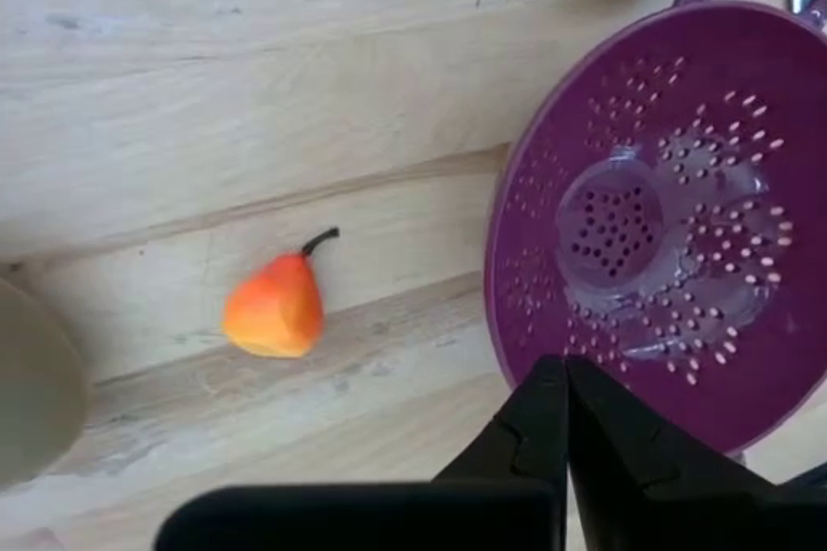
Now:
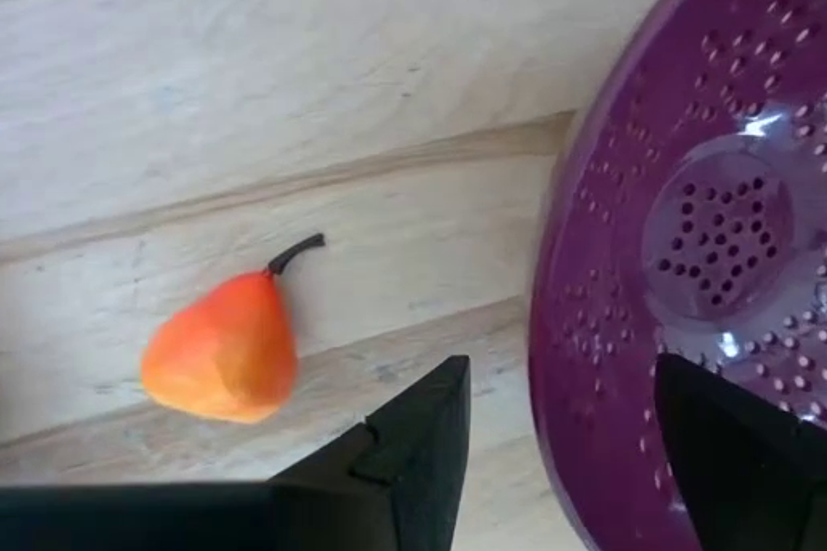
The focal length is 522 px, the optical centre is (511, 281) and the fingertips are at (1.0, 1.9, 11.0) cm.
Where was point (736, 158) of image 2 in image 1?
[620, 174]
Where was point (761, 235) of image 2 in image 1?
[642, 226]
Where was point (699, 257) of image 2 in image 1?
[599, 242]
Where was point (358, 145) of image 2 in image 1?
[364, 166]
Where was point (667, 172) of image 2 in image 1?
[572, 184]
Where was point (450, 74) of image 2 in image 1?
[426, 119]
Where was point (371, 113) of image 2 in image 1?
[373, 144]
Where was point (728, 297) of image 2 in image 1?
[621, 271]
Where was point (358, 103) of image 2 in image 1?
[364, 138]
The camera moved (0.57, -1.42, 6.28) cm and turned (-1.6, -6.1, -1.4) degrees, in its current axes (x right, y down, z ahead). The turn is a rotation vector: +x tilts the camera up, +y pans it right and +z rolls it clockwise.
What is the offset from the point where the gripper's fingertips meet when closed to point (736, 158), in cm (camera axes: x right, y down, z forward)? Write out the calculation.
Match in image 1: (620, 174)
Lens distortion: small
Corrected for the turn = (620, 174) rotated by (1.6, 6.1, 1.4) degrees = (683, 159)
Disparity in x = 683 - 736 = -53 px
Pixels from centre = 683 - 511 = 172 px
Depth = (focal length * move right - pixels from centre * move ahead) / disparity = (522 * 0.57 - 172 * 6.28) / (-53) = (297.54 - 1080.16) / (-53) = -782.62 / (-53) = 14.8 cm
Right of the camera = (x - centre x) * depth / focal length = (736 - 511) * 14.8 / 522 = 6.4 cm
Down from the camera = (y - centre y) * depth / focal length = (158 - 281) * 14.8 / 522 = -3.5 cm
From the fingertips = (right, down, depth) - fingertips = (6.4, -3.5, 14.8) - (1.0, 1.9, 11.0) = (5.4, -5.4, 3.8) cm
Would the fingertips close on that exact spot? no
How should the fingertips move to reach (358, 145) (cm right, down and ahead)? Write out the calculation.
Match in image 1: (364, 166)
Lens distortion: small
Corrected for the turn = (364, 166) rotated by (1.6, 6.1, 1.4) degrees = (425, 151)
Disparity in x = 425 - 358 = 67 px
Pixels from centre = 425 - 511 = -86 px
Depth = (focal length * move right - pixels from centre * move ahead) / disparity = (522 * 0.57 - (-86) * 6.28) / 67 = (297.54 - (-540.08)) / 67 = 837.62 / 67 = 12.5 cm
Right of the camera = (x - centre x) * depth / focal length = (358 - 511) * 12.5 / 522 = -3.7 cm
Down from the camera = (y - centre y) * depth / focal length = (145 - 281) * 12.5 / 522 = -3.3 cm
From the fingertips = (right, down, depth) - fingertips = (-3.7, -3.3, 12.5) - (1.0, 1.9, 11.0) = (-4.7, -5.2, 1.5) cm
Would the fingertips close on that exact spot? no
